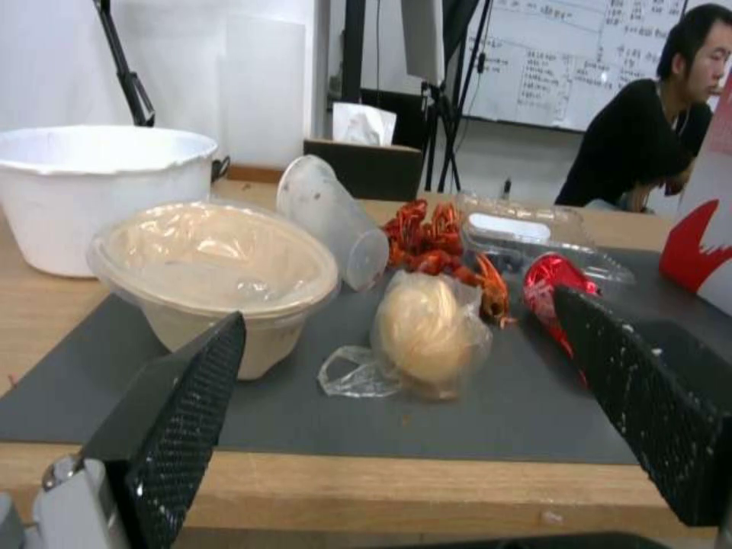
**How much depth separates the spot at (248, 346) from the spot at (613, 174)? [centimeters]**
141.1

**Estimate how far from the lens the spot at (160, 158) is. [centimeters]**
51.0

**From this vantage point, how far off is the spot at (282, 427)? [centimeters]**
24.5

**Can you tell how far the spot at (613, 196) is from the camera? [centimeters]**
169.6

**Which sits closer to the camera, the spot at (274, 348) or the spot at (110, 461), in this frame?**
spot at (110, 461)

**What is the distance between the spot at (248, 346) and the spot at (613, 196), measured point to point? [centimeters]**
192.5

**What's the length of the vector from the spot at (274, 348) to the spot at (282, 427)? [centimeters]**
4.3

**How far is the spot at (613, 174) away from the spot at (110, 461)? [centimeters]**
201.2

